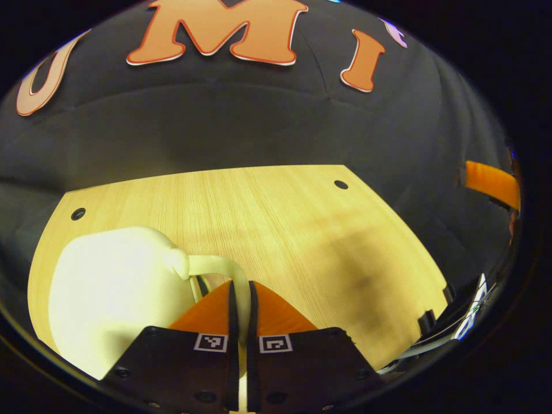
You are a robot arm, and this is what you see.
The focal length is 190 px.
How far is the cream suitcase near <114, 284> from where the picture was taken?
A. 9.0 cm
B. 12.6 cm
A
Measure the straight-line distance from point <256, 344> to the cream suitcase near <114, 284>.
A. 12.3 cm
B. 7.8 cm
A
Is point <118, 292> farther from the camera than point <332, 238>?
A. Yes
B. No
B
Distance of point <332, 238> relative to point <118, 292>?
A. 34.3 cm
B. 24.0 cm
A
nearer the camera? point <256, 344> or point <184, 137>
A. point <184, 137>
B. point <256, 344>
B
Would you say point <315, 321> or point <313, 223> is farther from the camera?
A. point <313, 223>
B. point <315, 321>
A
